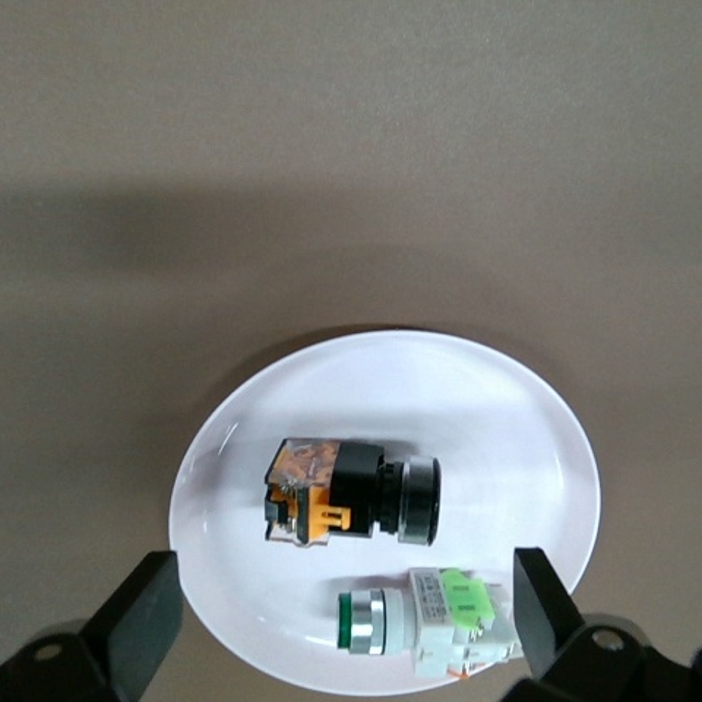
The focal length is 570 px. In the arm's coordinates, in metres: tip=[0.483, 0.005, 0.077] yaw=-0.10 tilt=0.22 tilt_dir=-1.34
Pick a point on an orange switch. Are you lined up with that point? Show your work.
Orange switch: pixel (351, 493)
Where the gripper would land: (342, 465)
Error right in the picture ≈ 0.003 m
Error up in the picture ≈ -0.008 m
Picture right, in the arm's axes = (cos(yaw), sin(yaw)) = (cos(-0.10), sin(-0.10)) = (0.995, -0.100)
Picture up, in the arm's axes = (-sin(yaw), cos(yaw)) = (0.100, 0.995)
Move = error right × picture right + error up × picture up = 0.003 × (0.995, -0.100) + (-0.008) × (0.100, 0.995) = (0.002, -0.008) m
Target = tip + move = (0.483, 0.005) + (0.002, -0.008) = (0.485, -0.003) m
Distance to move = √(0.002² + (-0.008)²) = 0.008 m
Lined up (within 0.02 m)? 0.008 < 0.02, so yes
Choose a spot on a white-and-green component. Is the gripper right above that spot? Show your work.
White-and-green component: pixel (432, 622)
Where the gripper would land: (342, 465)
Error right in the picture ≈ 0.036 m
Error up in the picture ≈ -0.080 m
Picture right, in the arm's axes = (cos(yaw), sin(yaw)) = (cos(-0.10), sin(-0.10)) = (0.995, -0.100)
Picture up, in the arm's axes = (-sin(yaw), cos(yaw)) = (0.100, 0.995)
Move = error right × picture right + error up × picture up = 0.036 × (0.995, -0.100) + (-0.080) × (0.100, 0.995) = (0.028, -0.083) m
Target = tip + move = (0.483, 0.005) + (0.028, -0.083) = (0.511, -0.078) m
Distance to move = √(0.028² + (-0.083)²) = 0.088 m
Lined up (within 0.02 m)? 0.088 ≥ 0.02, so no
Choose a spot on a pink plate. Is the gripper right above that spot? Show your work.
Pink plate: pixel (497, 438)
Where the gripper would land: (342, 465)
Error right in the picture ≈ 0.068 m
Error up in the picture ≈ -0.006 m (measured in the arm's xy plane; from this camera angle, the point appears above the landing spot)
Picture right, in the arm's axes = (cos(yaw), sin(yaw)) = (cos(-0.10), sin(-0.10)) = (0.995, -0.100)
Picture up, in the arm's axes = (-sin(yaw), cos(yaw)) = (0.100, 0.995)
Move = error right × picture right + error up × picture up = 0.068 × (0.995, -0.100) + (-0.006) × (0.100, 0.995) = (0.067, -0.013) m
Target = tip + move = (0.483, 0.005) + (0.067, -0.013) = (0.550, -0.008) m
Distance to move = √(0.067² + (-0.013)²) = 0.068 m
Lined up (within 0.02 m)? 0.068 ≥ 0.02, so no
